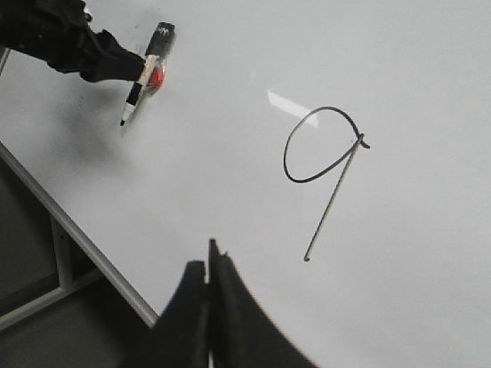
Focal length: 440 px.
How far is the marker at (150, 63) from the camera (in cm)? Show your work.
True size ≈ 14.2 cm
Opposite edges: (122, 126), (169, 23)
Size in the image = √((169 − 122)² + (126 − 23)²) = 113 px
Distance = focal length × true size / size in the image = 440 × 14.2 / 113 = 55.3 cm
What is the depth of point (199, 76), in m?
0.52
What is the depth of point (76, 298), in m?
1.38
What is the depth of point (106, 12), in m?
0.64
